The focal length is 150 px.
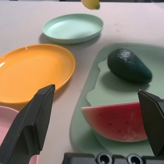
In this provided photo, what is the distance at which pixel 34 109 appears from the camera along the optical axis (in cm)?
8.8

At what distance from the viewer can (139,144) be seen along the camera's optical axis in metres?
0.18

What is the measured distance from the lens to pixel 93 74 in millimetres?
292

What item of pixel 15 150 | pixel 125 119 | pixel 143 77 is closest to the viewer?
pixel 15 150

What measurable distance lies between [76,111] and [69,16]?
40.0cm

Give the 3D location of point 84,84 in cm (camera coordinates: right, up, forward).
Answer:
(0.5, -0.4, 27.5)

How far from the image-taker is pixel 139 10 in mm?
560

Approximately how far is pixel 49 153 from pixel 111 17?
49.5 centimetres

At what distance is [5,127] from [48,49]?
8.07 inches

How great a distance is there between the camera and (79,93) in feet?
0.85

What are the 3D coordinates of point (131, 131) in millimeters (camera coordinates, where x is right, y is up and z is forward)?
(57, -57, 169)

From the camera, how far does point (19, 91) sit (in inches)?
10.54

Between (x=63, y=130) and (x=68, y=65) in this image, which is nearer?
(x=63, y=130)

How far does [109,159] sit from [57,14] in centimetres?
61.8

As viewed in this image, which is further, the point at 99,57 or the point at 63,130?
the point at 99,57

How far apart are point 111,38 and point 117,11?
0.737ft

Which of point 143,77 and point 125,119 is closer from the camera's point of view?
point 125,119

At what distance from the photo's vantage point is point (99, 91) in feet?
0.83

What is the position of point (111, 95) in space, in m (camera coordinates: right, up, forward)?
(0.049, -0.022, 0.246)

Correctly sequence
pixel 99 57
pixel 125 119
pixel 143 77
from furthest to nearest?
1. pixel 99 57
2. pixel 143 77
3. pixel 125 119

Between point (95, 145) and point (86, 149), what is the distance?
1.2 centimetres

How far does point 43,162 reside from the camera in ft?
0.59

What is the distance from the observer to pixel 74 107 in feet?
0.78
